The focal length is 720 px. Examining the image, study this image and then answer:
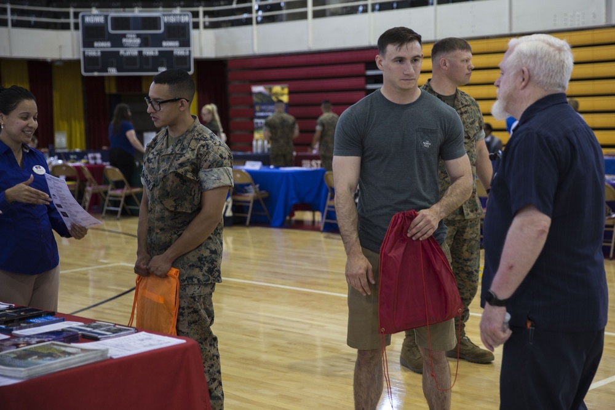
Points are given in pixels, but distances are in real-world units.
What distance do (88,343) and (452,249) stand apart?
7.92 ft

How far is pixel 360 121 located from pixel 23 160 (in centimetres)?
149

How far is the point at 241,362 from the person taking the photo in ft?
13.8

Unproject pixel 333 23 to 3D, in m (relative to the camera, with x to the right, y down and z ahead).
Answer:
(0.51, -3.57, 14.21)

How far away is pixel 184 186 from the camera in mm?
2865

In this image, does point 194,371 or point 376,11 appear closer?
point 194,371

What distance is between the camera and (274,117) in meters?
11.8

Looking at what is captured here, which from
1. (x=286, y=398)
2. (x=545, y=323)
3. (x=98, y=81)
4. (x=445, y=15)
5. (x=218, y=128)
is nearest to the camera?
(x=545, y=323)

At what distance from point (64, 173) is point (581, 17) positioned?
8516 mm

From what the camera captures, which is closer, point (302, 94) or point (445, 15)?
point (445, 15)

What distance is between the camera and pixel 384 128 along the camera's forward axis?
9.08ft

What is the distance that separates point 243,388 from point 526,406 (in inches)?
81.0

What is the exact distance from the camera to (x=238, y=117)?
16.9 m

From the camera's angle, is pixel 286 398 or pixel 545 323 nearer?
pixel 545 323

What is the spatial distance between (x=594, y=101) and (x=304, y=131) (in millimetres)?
6307

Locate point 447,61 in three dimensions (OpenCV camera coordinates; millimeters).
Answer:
(727, -745, 3756)

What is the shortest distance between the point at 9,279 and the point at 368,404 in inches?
62.2

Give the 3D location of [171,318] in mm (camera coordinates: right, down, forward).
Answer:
(-531, 443, 2816)

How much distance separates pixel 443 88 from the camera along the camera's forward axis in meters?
3.81

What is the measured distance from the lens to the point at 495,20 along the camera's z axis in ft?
38.9

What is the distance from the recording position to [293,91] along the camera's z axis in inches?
619

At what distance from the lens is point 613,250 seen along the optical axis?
25.0ft

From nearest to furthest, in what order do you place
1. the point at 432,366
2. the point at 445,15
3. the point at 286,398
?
the point at 432,366, the point at 286,398, the point at 445,15
